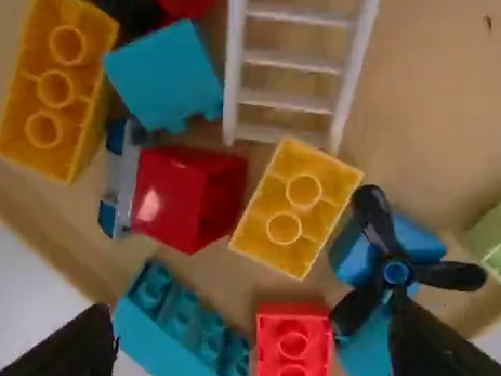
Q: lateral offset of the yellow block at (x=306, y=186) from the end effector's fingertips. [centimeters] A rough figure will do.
In the left-right direction, the yellow block at (x=306, y=186) is displaced from the claw by 2cm right.

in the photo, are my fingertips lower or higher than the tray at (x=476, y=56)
In the photo, the fingertips appear lower than the tray at (x=476, y=56).

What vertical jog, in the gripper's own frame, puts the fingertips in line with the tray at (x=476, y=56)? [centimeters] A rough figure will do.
The up/down move of the end effector in its own frame that lines it up with the tray at (x=476, y=56) is 4cm up.

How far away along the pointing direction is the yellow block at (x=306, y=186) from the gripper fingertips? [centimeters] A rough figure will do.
Ignoring sideways offset, the yellow block at (x=306, y=186) is ahead of the fingertips along the tool axis by 6cm.

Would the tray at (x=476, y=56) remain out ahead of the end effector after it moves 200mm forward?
no

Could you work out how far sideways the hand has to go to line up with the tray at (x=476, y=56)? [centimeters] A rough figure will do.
The arm's lateral step to align the jaws with the tray at (x=476, y=56) is 9cm right.

